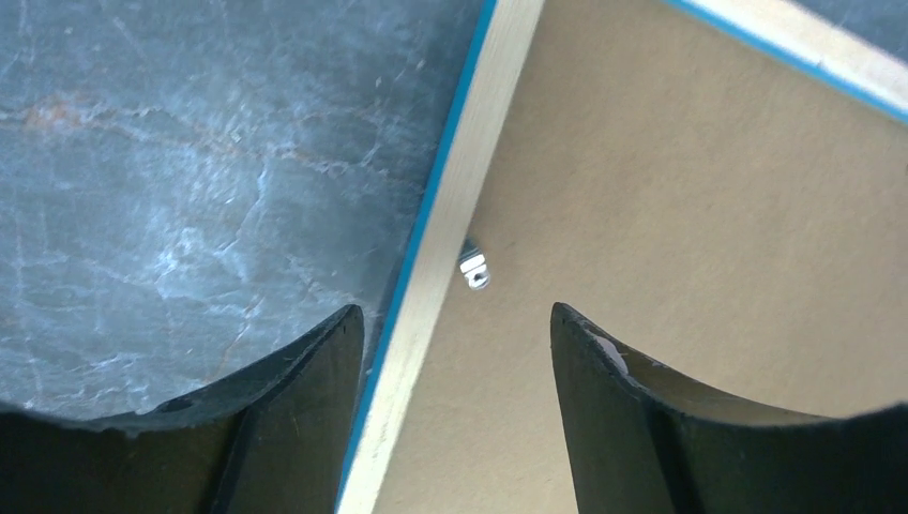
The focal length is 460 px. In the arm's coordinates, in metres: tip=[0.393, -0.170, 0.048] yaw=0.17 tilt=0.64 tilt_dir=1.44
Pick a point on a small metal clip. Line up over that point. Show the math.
Small metal clip: pixel (474, 268)
Spot straight below the gripper: (436, 282)
Gap right in the picture ≈ 0.015 m
Gap up in the picture ≈ 0.005 m
Picture right, in the arm's axes = (cos(yaw), sin(yaw)) = (cos(0.17), sin(0.17)) = (0.986, 0.169)
Picture up, in the arm's axes = (-sin(yaw), cos(yaw)) = (-0.169, 0.986)
Move = gap right * picture right + gap up * picture up = 0.015 * (0.986, 0.169) + 0.005 * (-0.169, 0.986) = (0.014, 0.007) m
Target = tip + move = (0.393, -0.170) + (0.014, 0.007) = (0.407, -0.163) m
Distance to move = sqrt(0.014^2 + 0.007^2) = 0.016 m
Lined up before moving (within 0.02 m)? 0.016 < 0.02, so yes
